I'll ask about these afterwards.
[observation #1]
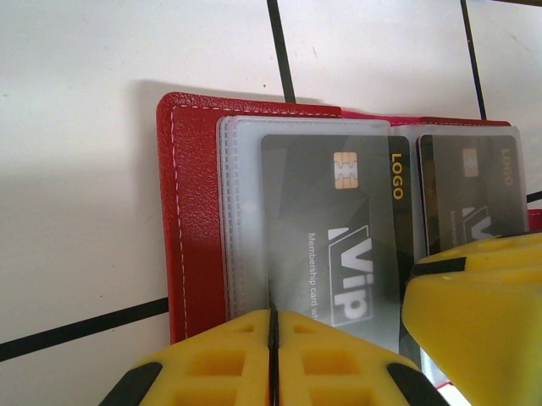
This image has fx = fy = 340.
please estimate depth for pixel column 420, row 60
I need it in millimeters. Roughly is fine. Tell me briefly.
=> Around 137 millimetres.
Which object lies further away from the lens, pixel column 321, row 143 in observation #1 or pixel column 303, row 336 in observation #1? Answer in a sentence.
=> Pixel column 321, row 143 in observation #1, it's more distant.
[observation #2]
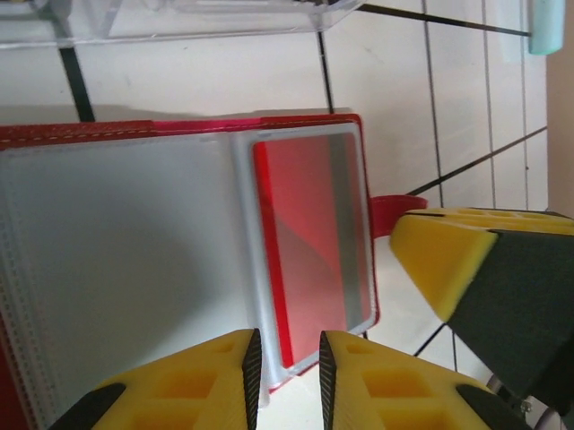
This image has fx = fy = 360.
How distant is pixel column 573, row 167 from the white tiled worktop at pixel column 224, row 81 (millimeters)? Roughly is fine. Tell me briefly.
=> Somewhere around 508 millimetres.
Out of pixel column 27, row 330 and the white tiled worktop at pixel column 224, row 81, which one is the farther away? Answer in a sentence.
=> My answer is the white tiled worktop at pixel column 224, row 81.
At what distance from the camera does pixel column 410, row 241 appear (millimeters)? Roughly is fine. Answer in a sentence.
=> It's roughly 139 millimetres from the lens.
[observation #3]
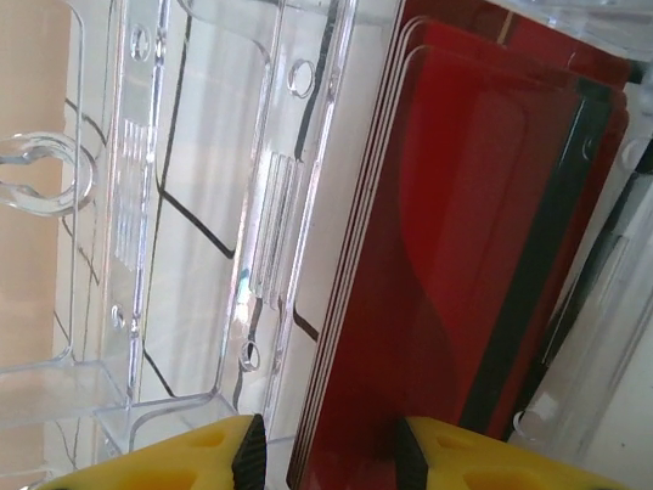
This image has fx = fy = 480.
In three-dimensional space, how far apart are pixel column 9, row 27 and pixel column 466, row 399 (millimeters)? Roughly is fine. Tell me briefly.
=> Somewhere around 421 millimetres.
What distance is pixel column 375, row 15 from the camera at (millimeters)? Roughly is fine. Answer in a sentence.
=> That's 138 millimetres.
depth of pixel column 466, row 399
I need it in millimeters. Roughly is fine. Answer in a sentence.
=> Its depth is about 93 millimetres.
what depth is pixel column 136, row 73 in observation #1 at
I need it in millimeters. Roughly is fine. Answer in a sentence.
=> It's roughly 91 millimetres from the lens.
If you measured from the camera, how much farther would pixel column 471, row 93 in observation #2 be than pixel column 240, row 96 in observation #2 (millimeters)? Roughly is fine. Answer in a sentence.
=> Depth difference is 137 millimetres.
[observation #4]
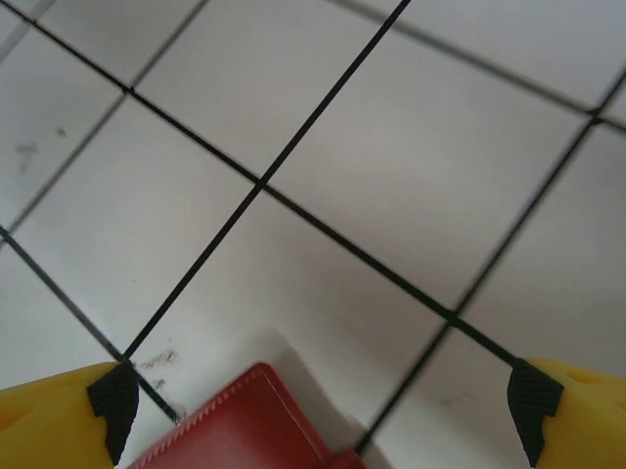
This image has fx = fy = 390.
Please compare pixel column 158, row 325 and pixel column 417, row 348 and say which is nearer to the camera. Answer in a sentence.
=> Pretty sure it's pixel column 417, row 348.
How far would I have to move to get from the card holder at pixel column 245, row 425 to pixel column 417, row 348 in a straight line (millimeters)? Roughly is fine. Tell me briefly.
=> Around 72 millimetres.
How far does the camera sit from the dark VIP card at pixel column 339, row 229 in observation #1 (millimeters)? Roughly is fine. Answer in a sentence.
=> It's 100 millimetres away.
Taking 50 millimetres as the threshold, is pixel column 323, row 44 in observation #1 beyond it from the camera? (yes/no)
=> Yes
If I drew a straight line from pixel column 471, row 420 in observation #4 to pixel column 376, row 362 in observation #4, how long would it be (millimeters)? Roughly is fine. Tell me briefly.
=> About 38 millimetres.
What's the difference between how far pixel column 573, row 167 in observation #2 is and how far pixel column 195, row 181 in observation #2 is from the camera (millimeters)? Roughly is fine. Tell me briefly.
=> About 341 millimetres.
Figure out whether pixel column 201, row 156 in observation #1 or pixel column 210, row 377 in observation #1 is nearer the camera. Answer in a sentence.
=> It's pixel column 210, row 377 in observation #1.
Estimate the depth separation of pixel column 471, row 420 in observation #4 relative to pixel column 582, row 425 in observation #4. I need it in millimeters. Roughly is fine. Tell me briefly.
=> Roughly 68 millimetres farther from the camera.
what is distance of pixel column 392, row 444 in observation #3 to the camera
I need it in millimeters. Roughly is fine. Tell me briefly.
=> 87 millimetres or so.
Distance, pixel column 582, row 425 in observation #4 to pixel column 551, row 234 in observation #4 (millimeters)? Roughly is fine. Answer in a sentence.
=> I get 95 millimetres.
